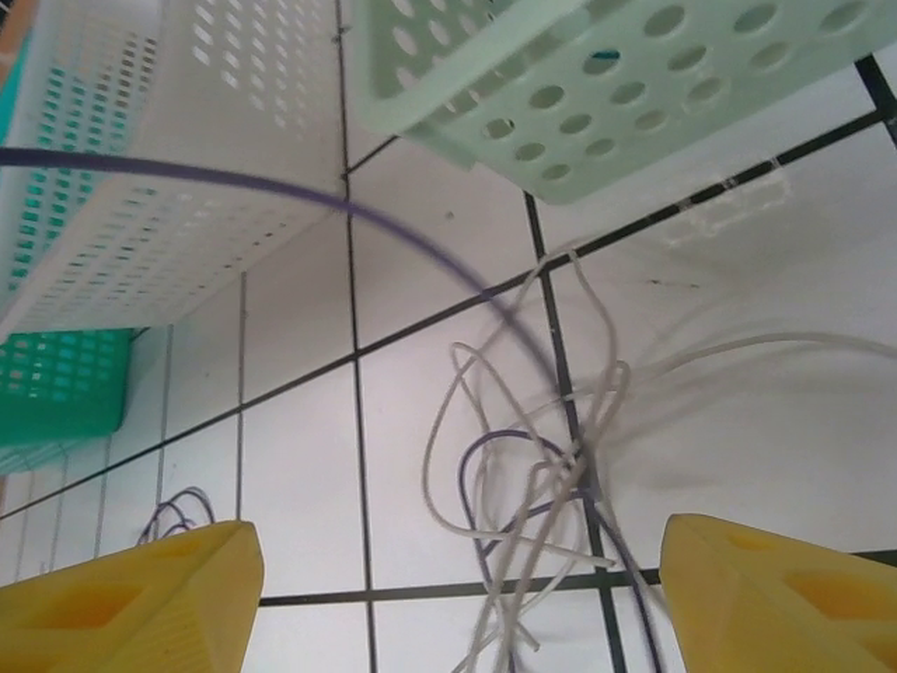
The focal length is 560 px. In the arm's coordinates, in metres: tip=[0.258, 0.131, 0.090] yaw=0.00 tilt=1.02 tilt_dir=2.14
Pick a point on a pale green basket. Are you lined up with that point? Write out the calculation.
Pale green basket: at (568, 94)
Going straight down, the gripper lands at: (655, 539)
Error right in the picture ≈ 0.016 m (measured in the arm's xy plane; from this camera angle, the point appears left of the landing spot)
Error up in the picture ≈ 0.104 m
Picture right, in the arm's axes = (cos(yaw), sin(yaw)) = (cos(0.00), sin(0.00)) = (1.000, 0.000)
Picture up, in the arm's axes = (-sin(yaw), cos(yaw)) = (0.000, 1.000)
Move = error right × picture right + error up × picture up = 0.016 × (1.000, 0.000) + 0.104 × (0.000, 1.000) = (0.016, 0.104) m
Target = tip + move = (0.258, 0.131) + (0.016, 0.104) = (0.274, 0.235) m
Distance to move = √(0.016² + 0.104²) = 0.105 m
Lined up (within 0.02 m)? 0.105 ≥ 0.02, so no
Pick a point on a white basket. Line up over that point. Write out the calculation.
White basket: at (216, 83)
Going straight down, the gripper lands at: (655, 539)
Error right in the picture ≈ -0.105 m
Error up in the picture ≈ 0.162 m
Picture right, in the arm's axes = (cos(yaw), sin(yaw)) = (cos(0.00), sin(0.00)) = (1.000, 0.000)
Picture up, in the arm's axes = (-sin(yaw), cos(yaw)) = (0.000, 1.000)
Move = error right × picture right + error up × picture up = -0.105 × (1.000, 0.000) + 0.162 × (0.000, 1.000) = (-0.105, 0.162) m
Target = tip + move = (0.258, 0.131) + (-0.105, 0.162) = (0.153, 0.293) m
Distance to move = √((-0.105)² + 0.162²) = 0.193 m
Lined up already (within 0.02 m)? 0.193 ≥ 0.02, so no
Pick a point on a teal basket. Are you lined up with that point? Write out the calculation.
Teal basket: at (63, 379)
Going straight down, the gripper lands at: (655, 539)
Error right in the picture ≈ -0.384 m
Error up in the picture ≈ 0.110 m
Picture right, in the arm's axes = (cos(yaw), sin(yaw)) = (cos(0.00), sin(0.00)) = (1.000, 0.000)
Picture up, in the arm's axes = (-sin(yaw), cos(yaw)) = (0.000, 1.000)
Move = error right × picture right + error up × picture up = -0.384 × (1.000, 0.000) + 0.110 × (0.000, 1.000) = (-0.384, 0.110) m
Target = tip + move = (0.258, 0.131) + (-0.384, 0.110) = (-0.126, 0.241) m
Distance to move = √((-0.384)² + 0.110²) = 0.399 m
Lined up (within 0.02 m)? 0.399 ≥ 0.02, so no
